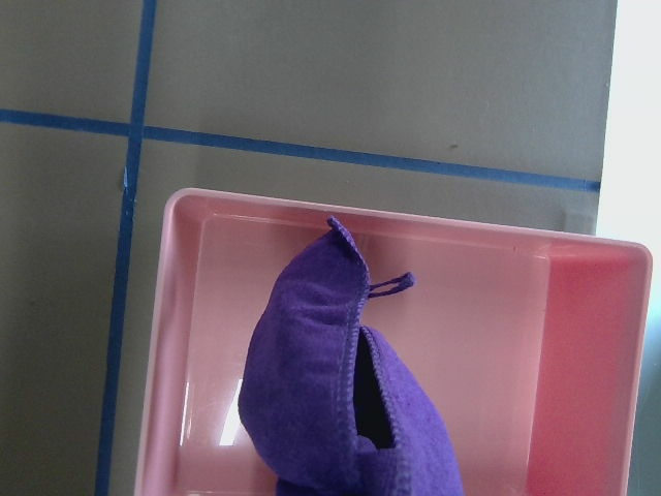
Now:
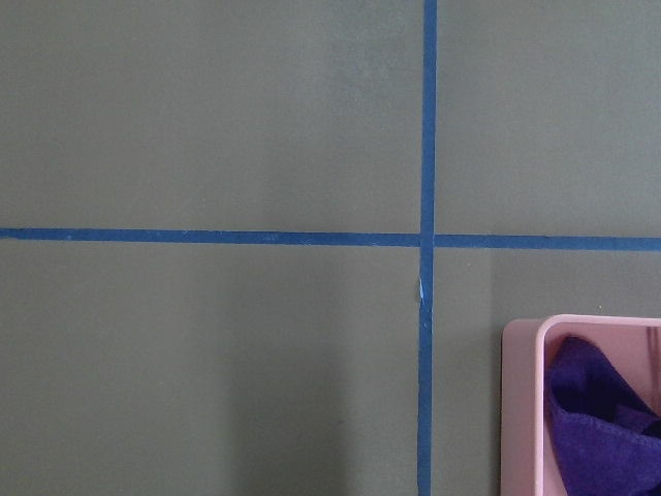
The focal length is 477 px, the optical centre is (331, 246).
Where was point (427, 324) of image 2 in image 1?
[128, 213]
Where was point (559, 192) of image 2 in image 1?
[267, 99]
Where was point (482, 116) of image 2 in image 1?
[202, 15]
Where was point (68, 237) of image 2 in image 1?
out of view
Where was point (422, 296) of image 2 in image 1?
[127, 184]
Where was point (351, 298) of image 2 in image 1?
[52, 180]
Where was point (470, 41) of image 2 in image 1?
out of view
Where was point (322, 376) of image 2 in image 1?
[16, 256]
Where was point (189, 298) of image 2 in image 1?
out of view
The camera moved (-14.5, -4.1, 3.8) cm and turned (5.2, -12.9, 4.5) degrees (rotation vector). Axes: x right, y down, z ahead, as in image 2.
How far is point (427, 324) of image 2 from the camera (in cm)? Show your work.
In image 1: (128, 213)
Lens distortion: small
With the camera's turn undone = (128, 213) rotated by (-5.2, 12.9, -4.5) degrees = (245, 268)
Shift in x = 245 - 427 = -182 px
Pixels from centre = 245 - 331 = -86 px
Depth = (focal length * move right - pixels from centre * move ahead) / shift = (477 * (-14.5) - (-86) * 3.8) / (-182) = (-6916.5 - (-326.8)) / (-182) = -6589.7 / (-182) = 36.2 cm
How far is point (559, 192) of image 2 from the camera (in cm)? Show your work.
In image 1: (267, 99)
Lens distortion: small
With the camera's turn undone = (267, 99) rotated by (-5.2, 12.9, -4.5) degrees = (366, 147)
Shift in x = 366 - 559 = -193 px
Pixels from centre = 366 - 331 = 35 px
Depth = (focal length * move right - pixels from centre * move ahead) / shift = (477 * (-14.5) - 35 * 3.8) / (-193) = (-6916.5 - 133) / (-193) = -7049.5 / (-193) = 36.5 cm
